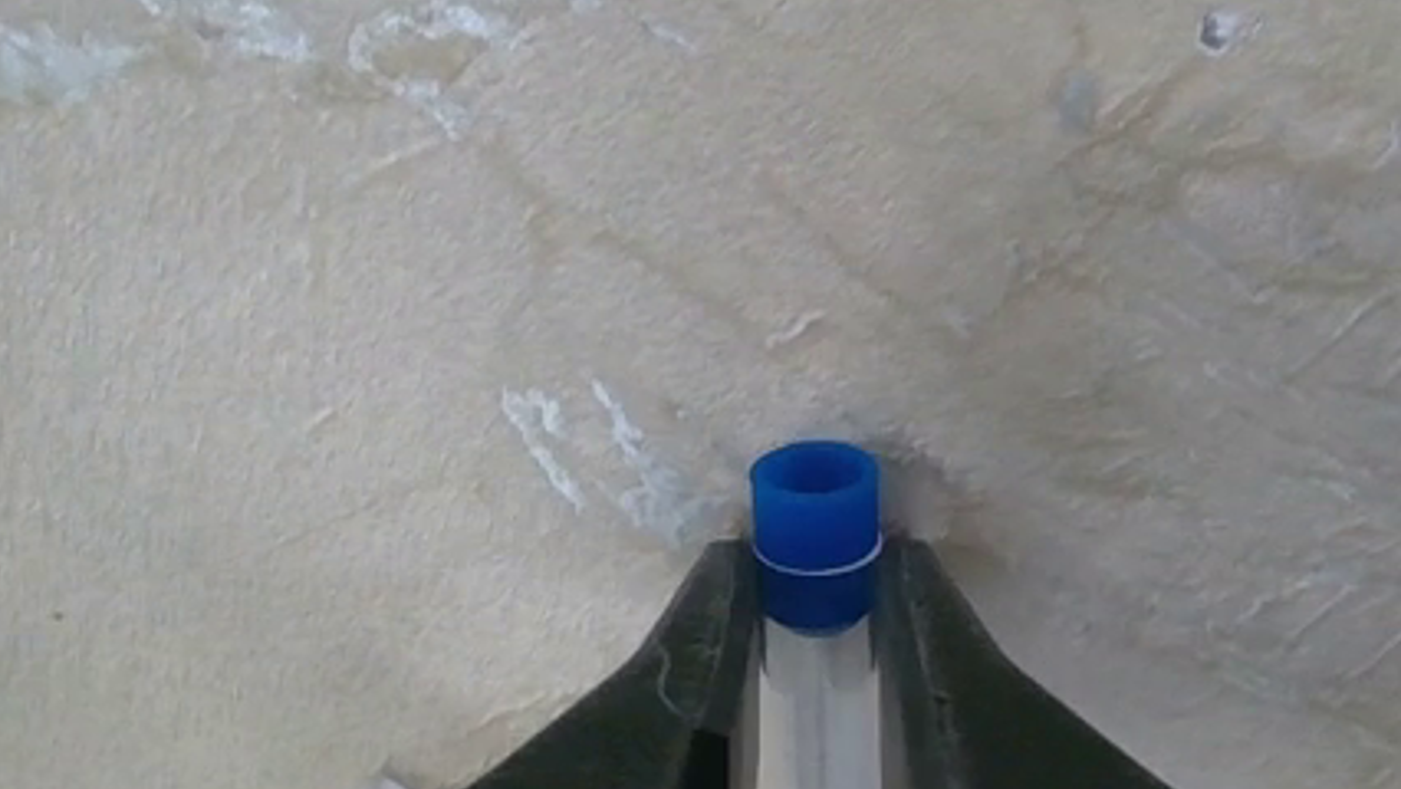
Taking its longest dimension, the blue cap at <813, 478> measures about 2.0 centimetres.
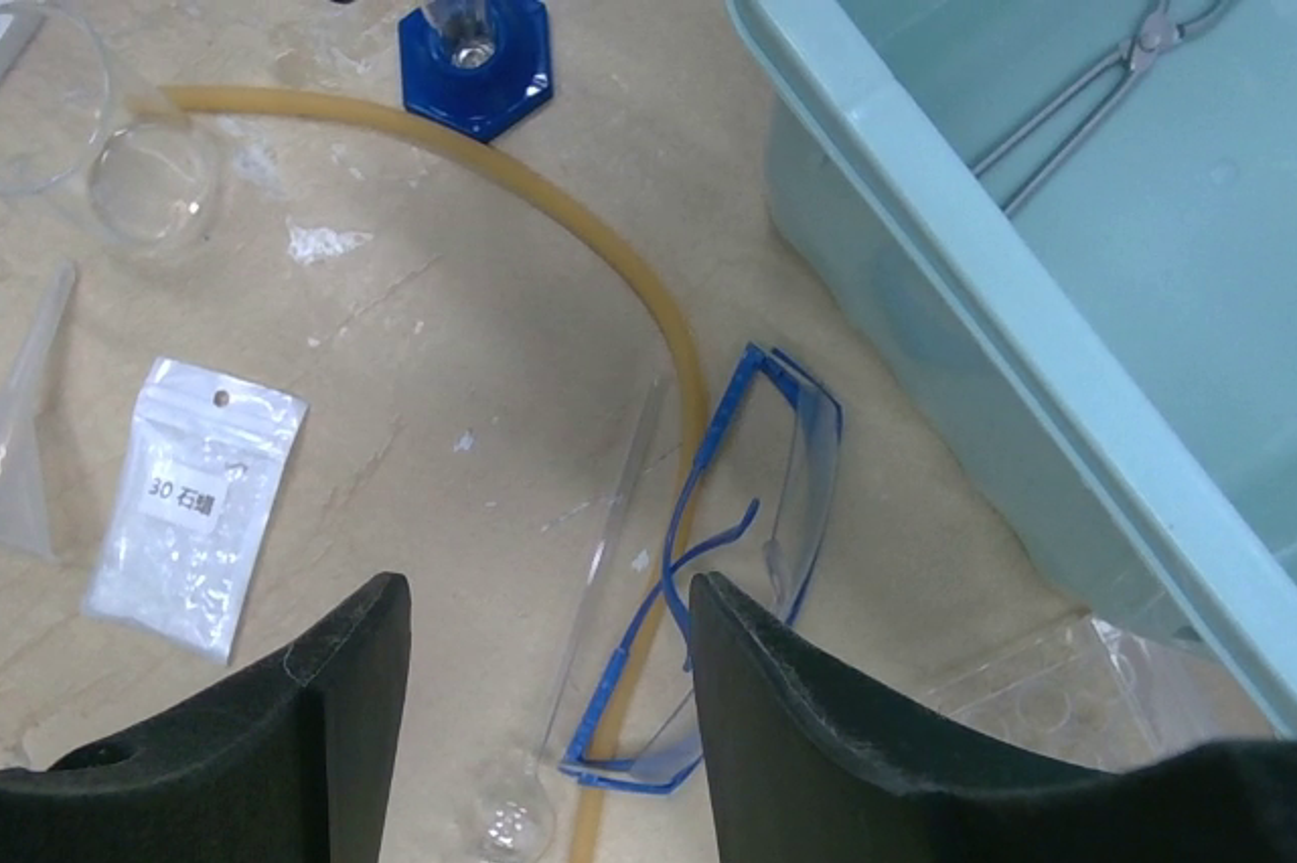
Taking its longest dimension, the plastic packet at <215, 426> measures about 9.2 centimetres.
